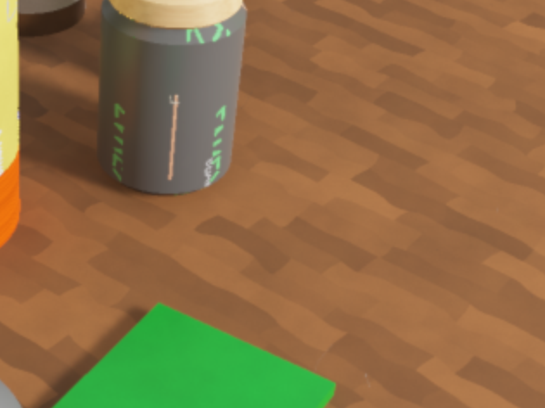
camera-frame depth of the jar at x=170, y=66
About 23.5 inches.
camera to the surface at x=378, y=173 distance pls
Close to 26.8 inches.
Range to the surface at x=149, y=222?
Estimated at 24.8 inches.
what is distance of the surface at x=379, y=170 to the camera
Estimated at 26.9 inches.
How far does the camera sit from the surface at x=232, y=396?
The depth is 21.0 inches.
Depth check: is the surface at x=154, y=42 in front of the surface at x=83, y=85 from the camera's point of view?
yep
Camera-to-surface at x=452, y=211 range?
I'd estimate 26.0 inches.
